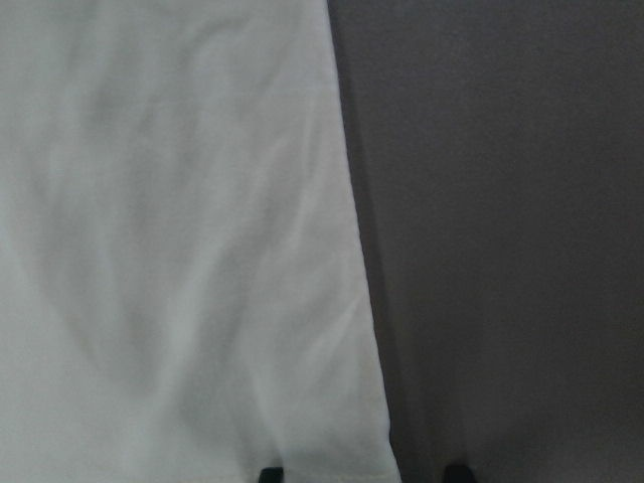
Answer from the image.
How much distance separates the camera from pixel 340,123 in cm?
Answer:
Depth: 13.1 centimeters.
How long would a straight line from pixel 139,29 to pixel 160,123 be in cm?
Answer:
My estimate is 2.6 centimeters.
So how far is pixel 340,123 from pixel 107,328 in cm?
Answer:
It comes to 9.6 centimeters.
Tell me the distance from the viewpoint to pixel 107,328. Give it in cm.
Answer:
The camera is 14.5 centimeters from pixel 107,328.
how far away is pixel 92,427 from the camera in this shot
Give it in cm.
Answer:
It's about 15.2 centimeters away.
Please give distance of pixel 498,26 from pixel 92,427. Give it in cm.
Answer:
Roughly 17.3 centimeters.
